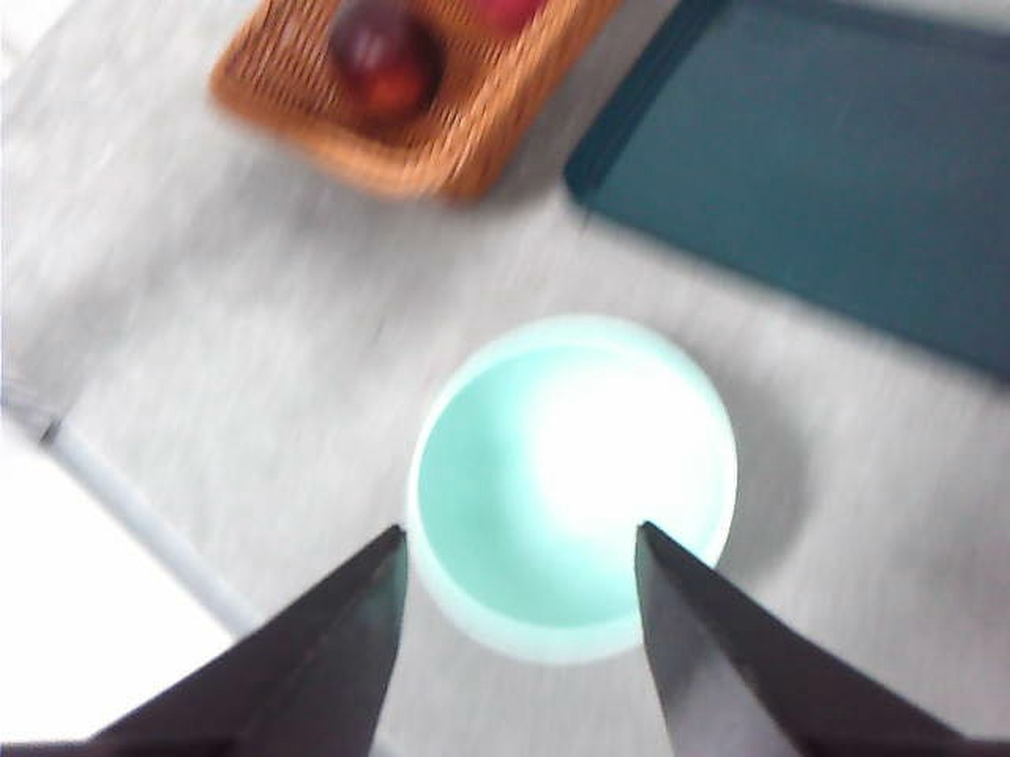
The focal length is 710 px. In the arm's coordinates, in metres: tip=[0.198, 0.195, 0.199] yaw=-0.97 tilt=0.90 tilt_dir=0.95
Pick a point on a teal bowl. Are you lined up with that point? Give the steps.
Teal bowl: pixel (579, 429)
Spot straight below the gripper: (697, 645)
Error right in the image ≈ -0.040 m
Error up in the image ≈ 0.090 m
Image right, in the arm's axes = (cos(yaw), sin(yaw)) = (cos(-0.97), sin(-0.97)) = (0.565, -0.825)
Image up, in the arm's axes = (-sin(yaw), cos(yaw)) = (0.825, 0.565)
Move = error right × image right + error up × image up = -0.040 × (0.565, -0.825) + 0.090 × (0.825, 0.565) = (0.052, 0.084) m
Target = tip + move = (0.198, 0.195) + (0.052, 0.084) = (0.250, 0.279) m
Length of the move = √(0.052² + 0.084²) = 0.099 m
Lined up (within 0.02 m)? 0.099 ≥ 0.02, so no
